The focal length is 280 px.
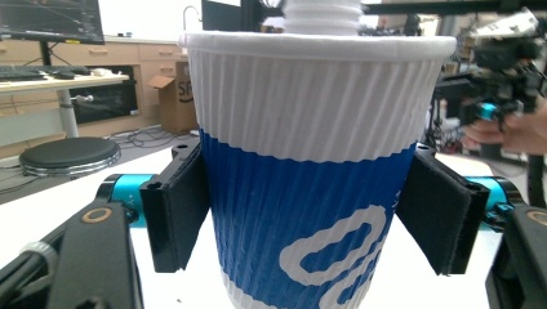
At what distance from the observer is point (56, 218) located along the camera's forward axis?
311 millimetres

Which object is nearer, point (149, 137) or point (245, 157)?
point (245, 157)

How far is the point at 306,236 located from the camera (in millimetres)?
65

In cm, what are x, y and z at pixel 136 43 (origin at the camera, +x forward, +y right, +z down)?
(253.1, -125.1, -101.3)

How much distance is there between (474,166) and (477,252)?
1.007 feet

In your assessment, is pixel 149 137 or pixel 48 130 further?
pixel 149 137

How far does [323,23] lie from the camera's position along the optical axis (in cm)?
25.2

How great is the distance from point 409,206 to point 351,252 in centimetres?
2.2

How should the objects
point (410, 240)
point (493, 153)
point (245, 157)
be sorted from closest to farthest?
point (245, 157) → point (410, 240) → point (493, 153)

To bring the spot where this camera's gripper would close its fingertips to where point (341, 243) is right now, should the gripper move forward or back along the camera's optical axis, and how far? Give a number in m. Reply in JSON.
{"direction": "back", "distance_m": 0.046}

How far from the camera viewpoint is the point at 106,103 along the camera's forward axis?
2457 mm

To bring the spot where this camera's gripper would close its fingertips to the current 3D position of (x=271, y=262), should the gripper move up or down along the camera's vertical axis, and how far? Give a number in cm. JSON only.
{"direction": "down", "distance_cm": 2.0}

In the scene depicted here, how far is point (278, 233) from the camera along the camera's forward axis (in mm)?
65

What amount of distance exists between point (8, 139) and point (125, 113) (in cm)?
118.4

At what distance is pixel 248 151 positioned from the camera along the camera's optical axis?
0.06m

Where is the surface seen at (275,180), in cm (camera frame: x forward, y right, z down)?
(6.0, 0.0, 0.6)

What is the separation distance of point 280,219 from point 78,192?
397mm

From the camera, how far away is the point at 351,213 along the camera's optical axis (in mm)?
63

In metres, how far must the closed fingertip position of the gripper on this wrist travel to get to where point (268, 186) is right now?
0.05

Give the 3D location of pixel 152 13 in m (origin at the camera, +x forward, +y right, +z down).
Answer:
(3.089, -1.342, -1.567)

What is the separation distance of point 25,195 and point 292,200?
197.3cm

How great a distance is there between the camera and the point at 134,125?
269.2 centimetres

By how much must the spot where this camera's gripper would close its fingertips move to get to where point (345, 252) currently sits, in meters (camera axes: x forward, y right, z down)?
(-0.043, 0.008, 0.017)

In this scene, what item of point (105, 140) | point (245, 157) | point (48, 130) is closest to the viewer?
point (245, 157)

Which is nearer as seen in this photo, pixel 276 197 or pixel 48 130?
pixel 276 197

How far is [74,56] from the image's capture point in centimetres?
216.3

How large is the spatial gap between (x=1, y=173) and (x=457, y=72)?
2352 millimetres
